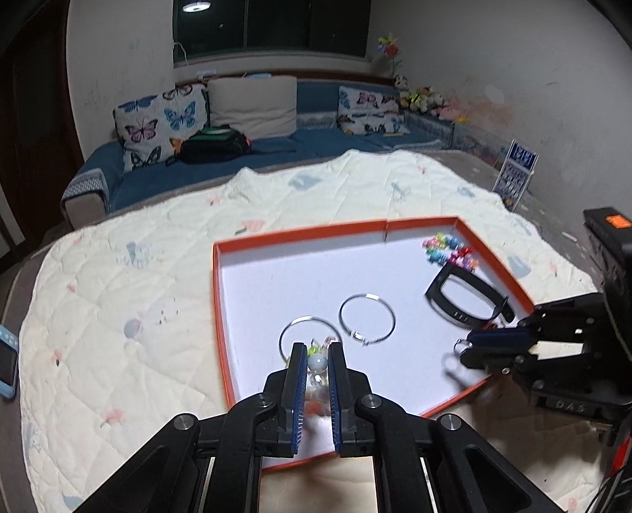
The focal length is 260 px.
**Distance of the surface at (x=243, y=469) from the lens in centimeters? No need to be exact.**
5 cm

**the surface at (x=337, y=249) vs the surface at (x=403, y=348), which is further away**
the surface at (x=337, y=249)

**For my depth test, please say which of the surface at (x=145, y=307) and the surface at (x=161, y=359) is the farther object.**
the surface at (x=145, y=307)

